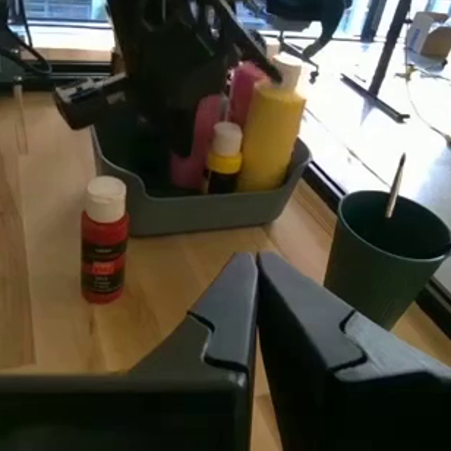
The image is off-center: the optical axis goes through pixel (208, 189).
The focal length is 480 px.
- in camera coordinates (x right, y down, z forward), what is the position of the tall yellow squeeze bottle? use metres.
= (0.051, -0.052, 0.429)
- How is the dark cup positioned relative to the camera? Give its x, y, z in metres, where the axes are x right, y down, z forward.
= (0.107, 0.043, 0.308)
